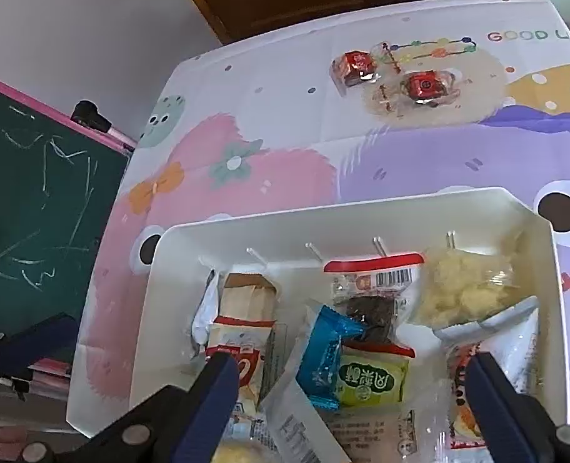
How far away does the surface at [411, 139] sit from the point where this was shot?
0.369 m
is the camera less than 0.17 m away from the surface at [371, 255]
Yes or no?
no
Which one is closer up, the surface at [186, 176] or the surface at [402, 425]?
the surface at [402, 425]
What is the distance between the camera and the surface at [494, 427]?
0.078 m
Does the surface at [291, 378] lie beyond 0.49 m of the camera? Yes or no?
no
